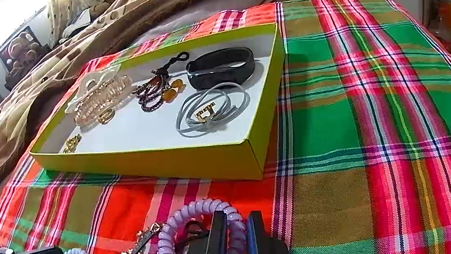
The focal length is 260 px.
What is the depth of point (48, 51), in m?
1.67
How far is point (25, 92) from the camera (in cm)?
90.2
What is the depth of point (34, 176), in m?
0.26
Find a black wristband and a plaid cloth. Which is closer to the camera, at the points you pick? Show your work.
Black wristband: pixel (230, 59), depth ~ 24.4 cm
Plaid cloth: pixel (396, 180), depth ~ 12.0 cm
Depths: 12.0 < 24.4
Closer to the camera: plaid cloth
